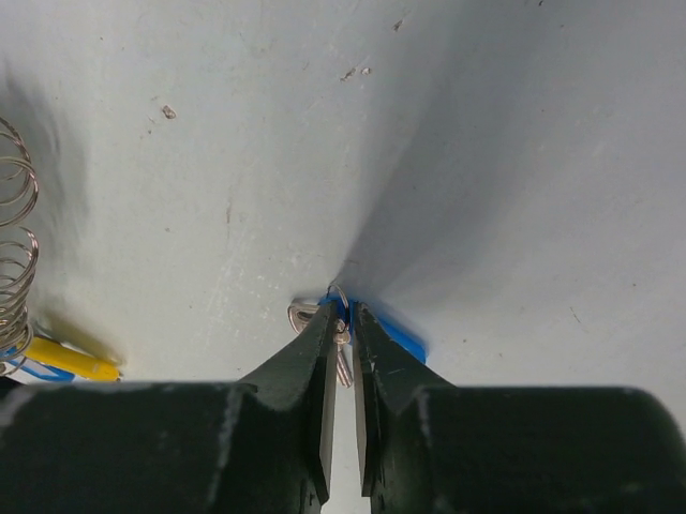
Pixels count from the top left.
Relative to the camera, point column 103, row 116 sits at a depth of 13.2 centimetres.
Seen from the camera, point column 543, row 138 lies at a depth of 10.6 centimetres.
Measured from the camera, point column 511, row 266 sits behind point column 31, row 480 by 10.2 centimetres.
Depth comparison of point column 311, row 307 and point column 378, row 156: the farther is point column 311, row 307.
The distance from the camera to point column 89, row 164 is 14.6 centimetres.
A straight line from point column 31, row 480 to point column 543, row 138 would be 11.5 centimetres long.
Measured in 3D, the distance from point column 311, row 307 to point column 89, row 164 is 9.4 centimetres.
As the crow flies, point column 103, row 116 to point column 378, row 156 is 8.9 centimetres.
